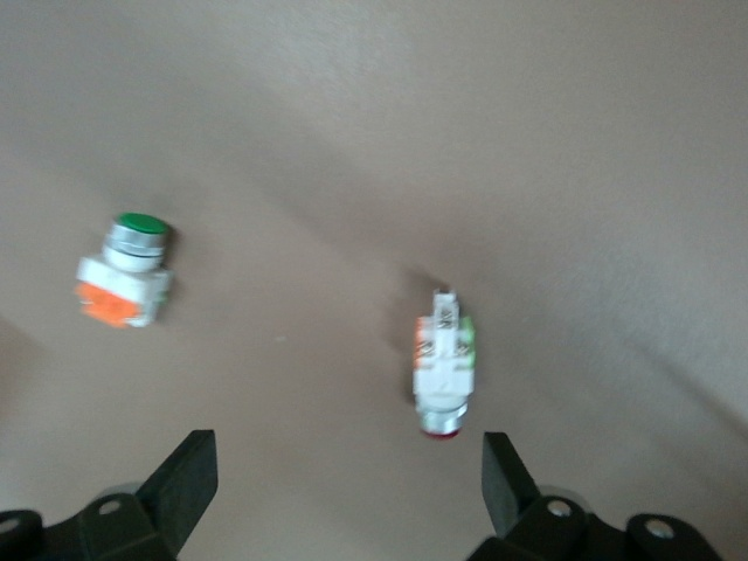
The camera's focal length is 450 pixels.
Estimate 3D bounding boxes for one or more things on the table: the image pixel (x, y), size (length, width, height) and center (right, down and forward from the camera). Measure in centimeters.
1. green push button switch: [149, 224]; [2.3, 0.6, 2.0]; [-13.2, -3.3, 26.4] cm

